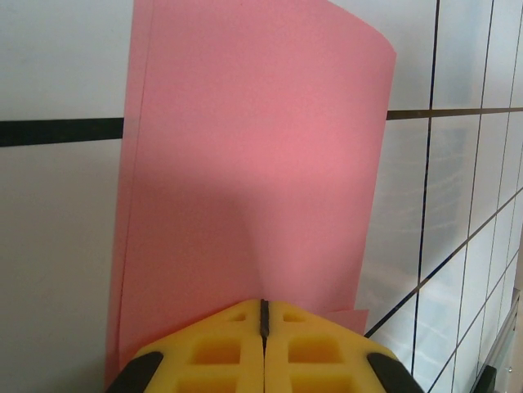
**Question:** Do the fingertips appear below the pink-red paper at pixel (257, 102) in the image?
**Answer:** yes

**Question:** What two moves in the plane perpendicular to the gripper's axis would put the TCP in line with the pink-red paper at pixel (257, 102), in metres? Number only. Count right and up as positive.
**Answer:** -0.002, 0.057

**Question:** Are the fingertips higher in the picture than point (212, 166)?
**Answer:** no

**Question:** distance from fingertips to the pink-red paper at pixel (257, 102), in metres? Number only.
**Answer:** 0.060

